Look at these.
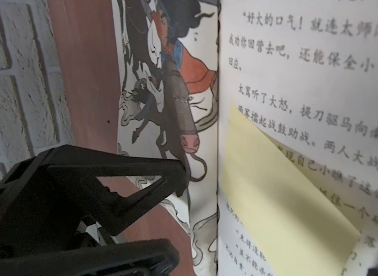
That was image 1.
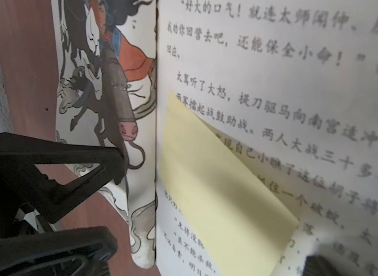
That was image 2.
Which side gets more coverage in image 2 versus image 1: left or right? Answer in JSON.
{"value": "right"}
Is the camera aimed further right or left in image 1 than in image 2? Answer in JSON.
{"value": "left"}
